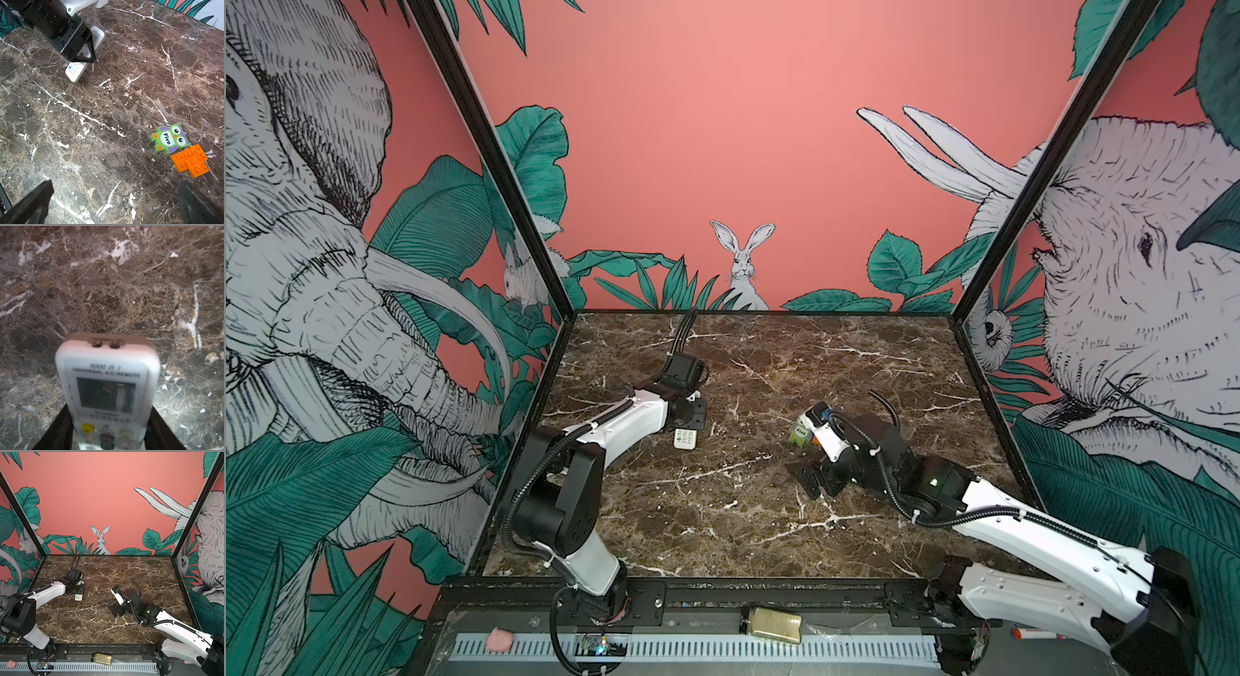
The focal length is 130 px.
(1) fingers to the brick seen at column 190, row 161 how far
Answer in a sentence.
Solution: It's 20.7 cm.
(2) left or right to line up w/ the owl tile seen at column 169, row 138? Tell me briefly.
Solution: Right, judging by the image.
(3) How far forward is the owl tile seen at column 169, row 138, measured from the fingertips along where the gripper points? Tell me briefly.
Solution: Roughly 15.1 cm ahead of the tips.
